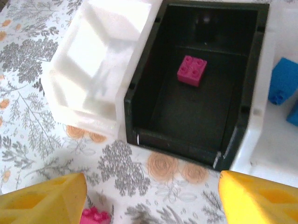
Q: Which lies at the greater depth: point column 288, row 49 or the containers at pixel column 88, row 93?
A: the containers at pixel column 88, row 93
Q: Determine whether point column 249, row 56 is positioned at a distance of less than 100 millimetres from the camera. Return a boolean.
A: false
Q: How much distance separates the camera from point column 55, row 30 in millimeters?
A: 377 millimetres
Q: Could you tell me how far apart the containers at pixel column 88, row 93 and point column 249, row 56 really are in millimeters?
A: 236 millimetres
Q: In three-dimensional space, how far apart are point column 169, row 189 and point column 55, row 30 in millimeters?
A: 378 millimetres
Q: In three-dimensional space, how far apart are point column 288, row 49 and point column 102, row 164 in millimeters?
A: 286 millimetres
Q: What's the z-distance of point column 200, row 195 from the camera in millimeters?
A: 216 millimetres
Q: Okay, point column 250, row 57 versus point column 169, row 189: which one's closer to the camera?
A: point column 250, row 57
